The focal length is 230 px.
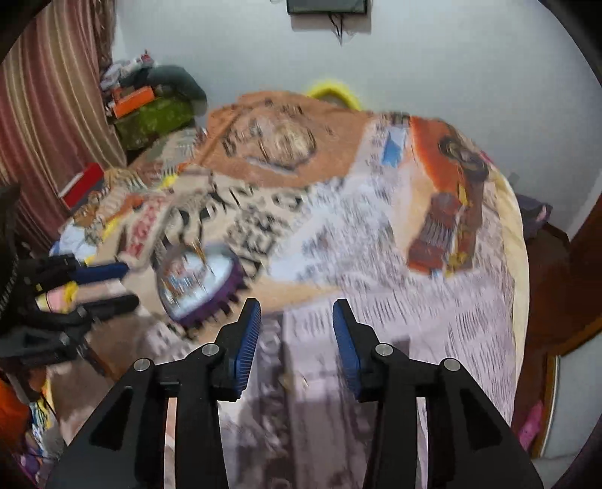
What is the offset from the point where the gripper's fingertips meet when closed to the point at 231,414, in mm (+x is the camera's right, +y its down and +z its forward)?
(-49, 92, 13)

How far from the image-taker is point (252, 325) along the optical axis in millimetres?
97

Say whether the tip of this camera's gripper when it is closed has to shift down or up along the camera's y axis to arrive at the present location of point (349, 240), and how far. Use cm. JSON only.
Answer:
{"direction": "up", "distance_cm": 4.6}

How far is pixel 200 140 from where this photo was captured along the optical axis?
85.7cm

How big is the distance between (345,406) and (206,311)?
15.7 cm

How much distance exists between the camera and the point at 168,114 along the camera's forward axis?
1219 millimetres

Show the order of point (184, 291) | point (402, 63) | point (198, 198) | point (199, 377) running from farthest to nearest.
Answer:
point (402, 63) → point (198, 198) → point (184, 291) → point (199, 377)

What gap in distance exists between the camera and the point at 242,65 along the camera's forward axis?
42.00 inches

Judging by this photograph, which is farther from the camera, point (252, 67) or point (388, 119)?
point (252, 67)

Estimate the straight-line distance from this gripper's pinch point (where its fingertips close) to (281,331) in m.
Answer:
0.07

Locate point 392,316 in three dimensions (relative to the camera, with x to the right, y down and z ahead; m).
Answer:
(0.093, 0.063, 0.196)

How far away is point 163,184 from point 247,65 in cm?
108.8

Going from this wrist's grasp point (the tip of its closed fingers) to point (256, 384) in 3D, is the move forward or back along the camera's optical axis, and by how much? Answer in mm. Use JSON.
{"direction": "forward", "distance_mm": 31}

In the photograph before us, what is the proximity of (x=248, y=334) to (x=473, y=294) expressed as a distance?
0.26 m

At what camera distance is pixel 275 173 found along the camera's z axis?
470 mm

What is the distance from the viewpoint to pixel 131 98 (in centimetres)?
92.5

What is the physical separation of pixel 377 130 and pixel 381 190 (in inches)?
13.55

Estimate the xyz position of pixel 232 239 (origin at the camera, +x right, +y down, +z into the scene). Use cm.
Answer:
(-7.7, -1.2, 28.8)

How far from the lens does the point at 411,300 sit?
0.21m

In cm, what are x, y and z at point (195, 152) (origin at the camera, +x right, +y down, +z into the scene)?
(-41.0, -40.5, 85.7)

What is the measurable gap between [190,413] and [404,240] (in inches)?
11.74

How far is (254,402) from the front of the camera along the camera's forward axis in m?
0.15

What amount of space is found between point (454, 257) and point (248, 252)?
28.0 centimetres

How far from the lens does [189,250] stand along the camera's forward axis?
0.25m

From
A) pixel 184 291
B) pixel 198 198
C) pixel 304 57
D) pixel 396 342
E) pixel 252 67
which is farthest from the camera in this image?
pixel 252 67

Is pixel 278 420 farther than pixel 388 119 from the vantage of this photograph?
No

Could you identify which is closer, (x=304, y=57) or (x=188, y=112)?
(x=304, y=57)
